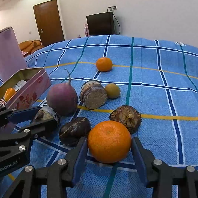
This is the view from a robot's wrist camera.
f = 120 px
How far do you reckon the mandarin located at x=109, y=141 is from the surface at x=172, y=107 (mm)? About 125 mm
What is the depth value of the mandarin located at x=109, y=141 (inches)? About 4.0 in
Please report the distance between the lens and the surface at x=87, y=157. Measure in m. About 0.126 m
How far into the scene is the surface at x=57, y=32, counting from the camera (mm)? About 3627 mm
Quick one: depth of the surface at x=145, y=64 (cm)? About 28.2 cm
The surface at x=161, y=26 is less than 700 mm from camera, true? No
